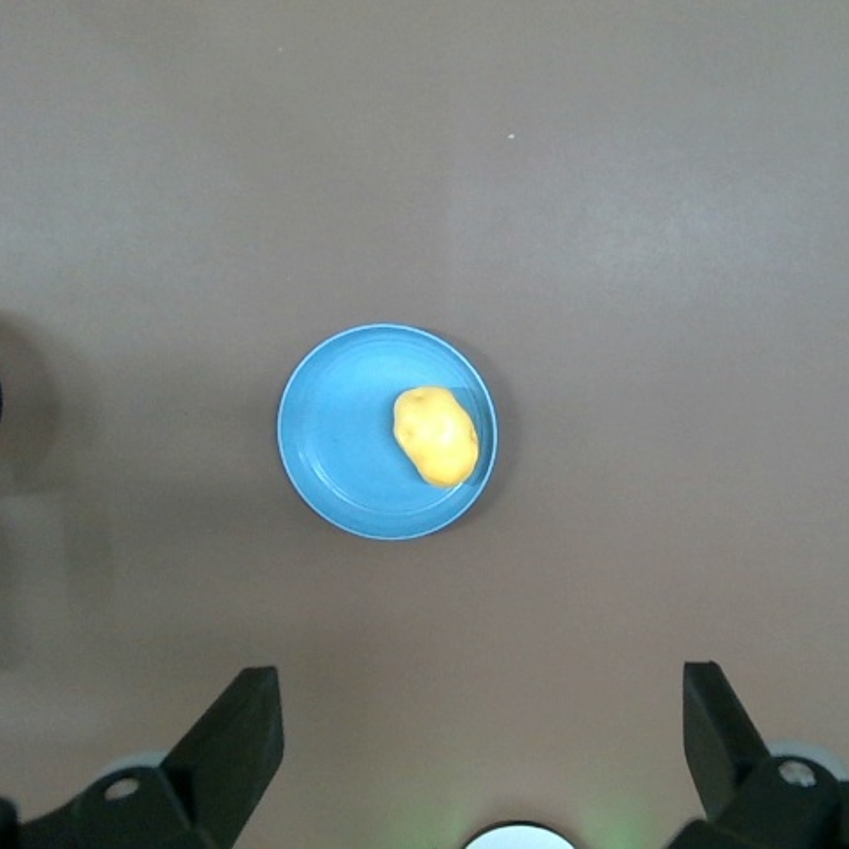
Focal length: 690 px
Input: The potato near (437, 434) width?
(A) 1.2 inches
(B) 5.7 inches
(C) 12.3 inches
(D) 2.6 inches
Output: (D) 2.6 inches
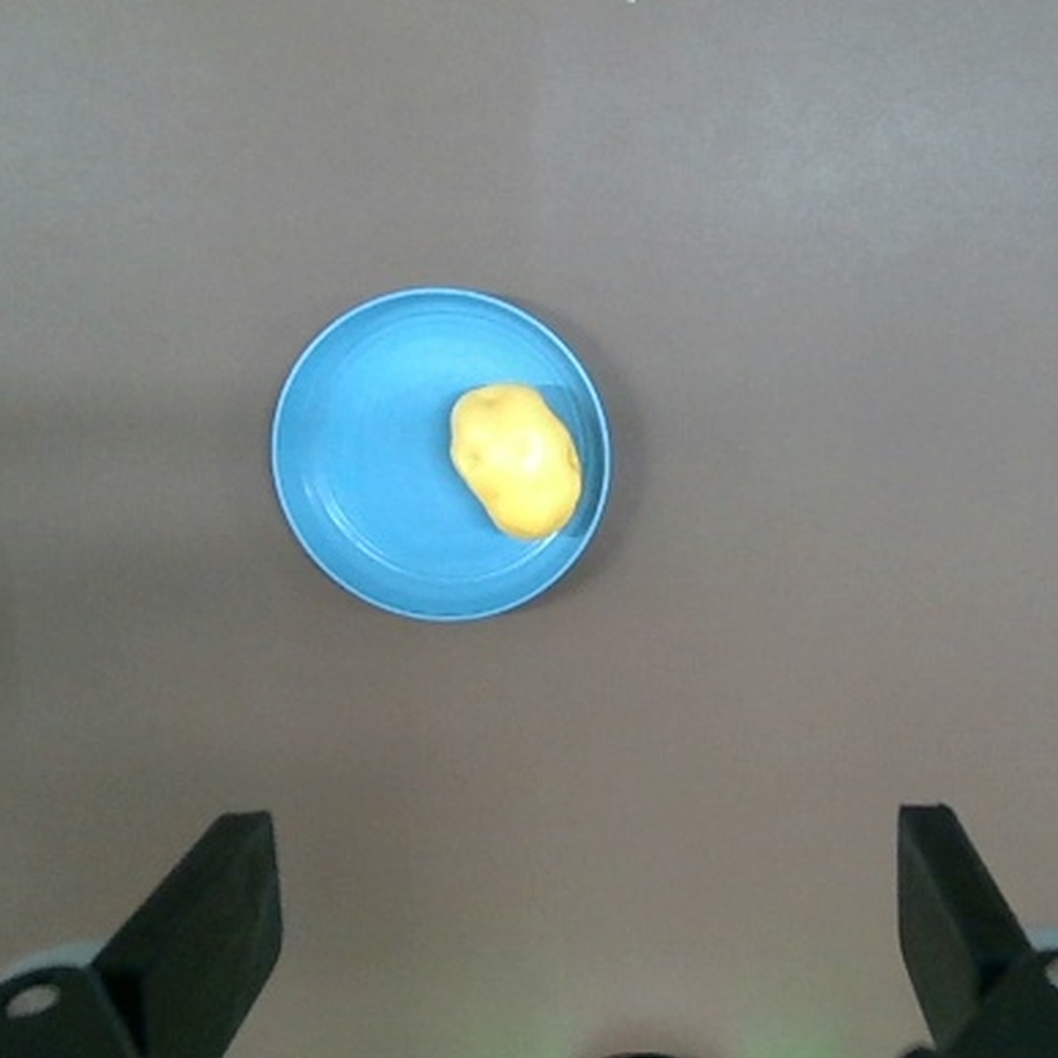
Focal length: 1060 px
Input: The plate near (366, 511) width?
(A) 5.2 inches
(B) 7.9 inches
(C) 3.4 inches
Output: (B) 7.9 inches
